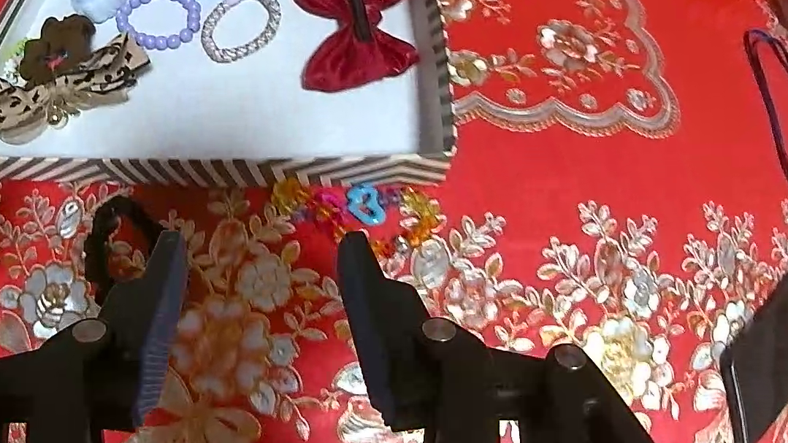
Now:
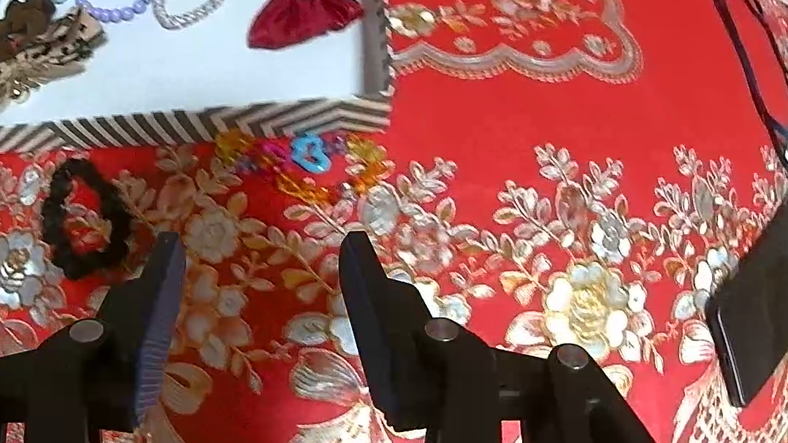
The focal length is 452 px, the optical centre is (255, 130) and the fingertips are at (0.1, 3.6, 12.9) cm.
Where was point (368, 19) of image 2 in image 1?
[423, 65]
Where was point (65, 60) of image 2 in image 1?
[108, 89]
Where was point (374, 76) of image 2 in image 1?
[430, 128]
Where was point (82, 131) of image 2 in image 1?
[129, 168]
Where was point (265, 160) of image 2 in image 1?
[321, 211]
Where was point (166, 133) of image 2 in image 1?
[219, 175]
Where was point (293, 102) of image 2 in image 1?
[357, 158]
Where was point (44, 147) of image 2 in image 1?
[86, 180]
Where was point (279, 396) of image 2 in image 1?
[325, 442]
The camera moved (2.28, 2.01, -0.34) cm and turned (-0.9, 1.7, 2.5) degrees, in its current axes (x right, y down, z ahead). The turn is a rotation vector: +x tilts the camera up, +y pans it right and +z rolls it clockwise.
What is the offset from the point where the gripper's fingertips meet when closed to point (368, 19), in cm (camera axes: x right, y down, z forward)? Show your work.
Same point in image 1: (423, 65)
Lens distortion: too large to triangulate
Depth by eye ≈ 25.2 cm
Right of the camera ≈ 6.6 cm
Down from the camera ≈ -6.5 cm
From the fingertips = (right, down, depth) - fingertips = (6.6, -6.5, 25.2) - (0.1, 3.6, 12.9) = (6.5, -10.1, 12.3) cm
Between the fingers? no
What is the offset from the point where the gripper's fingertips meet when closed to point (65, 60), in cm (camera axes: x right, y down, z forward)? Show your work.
Same point in image 1: (108, 89)
Lens distortion: too large to triangulate
Depth by eye ≈ 28.3 cm
Right of the camera ≈ -12.8 cm
Down from the camera ≈ -4.7 cm
From the fingertips = (right, down, depth) - fingertips = (-12.8, -4.7, 28.3) - (0.1, 3.6, 12.9) = (-12.9, -8.3, 15.4) cm
Between the fingers? no
